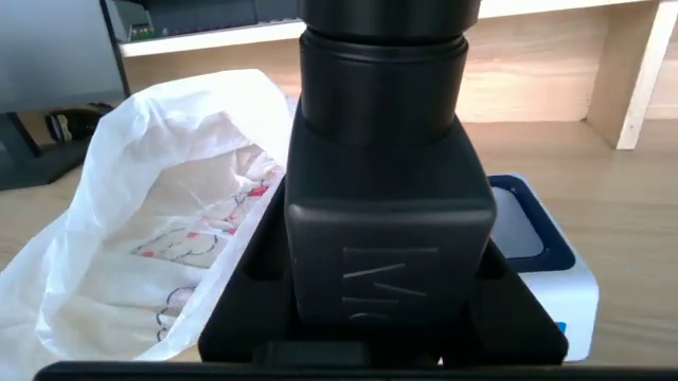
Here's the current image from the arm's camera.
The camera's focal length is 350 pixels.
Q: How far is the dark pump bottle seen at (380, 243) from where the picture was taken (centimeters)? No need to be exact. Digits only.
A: 6
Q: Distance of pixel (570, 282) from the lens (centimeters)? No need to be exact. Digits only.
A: 18
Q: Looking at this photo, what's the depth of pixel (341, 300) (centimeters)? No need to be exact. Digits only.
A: 7
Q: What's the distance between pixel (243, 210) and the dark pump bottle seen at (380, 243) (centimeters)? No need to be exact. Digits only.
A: 36
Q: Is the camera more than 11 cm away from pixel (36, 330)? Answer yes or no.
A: yes
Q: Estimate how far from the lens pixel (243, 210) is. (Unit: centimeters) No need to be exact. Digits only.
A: 40
